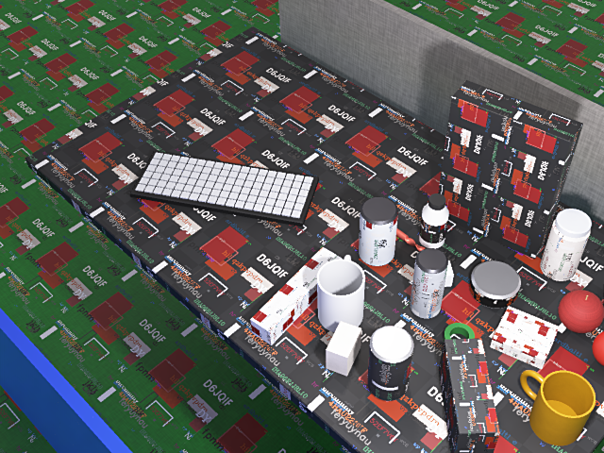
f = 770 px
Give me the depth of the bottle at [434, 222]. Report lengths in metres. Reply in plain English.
1.37 m or so.
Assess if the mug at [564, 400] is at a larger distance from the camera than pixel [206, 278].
no
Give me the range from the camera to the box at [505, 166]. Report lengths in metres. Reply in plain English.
1.30 m.
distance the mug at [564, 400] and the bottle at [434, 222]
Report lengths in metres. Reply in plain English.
About 0.37 m, straight-line.
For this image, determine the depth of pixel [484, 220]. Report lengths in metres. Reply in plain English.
It's about 1.42 m away.
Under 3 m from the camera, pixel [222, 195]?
yes
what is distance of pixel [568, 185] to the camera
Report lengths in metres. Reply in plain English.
1.60 m or so.
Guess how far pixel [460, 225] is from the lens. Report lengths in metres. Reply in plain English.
It's roughly 1.46 m from the lens.
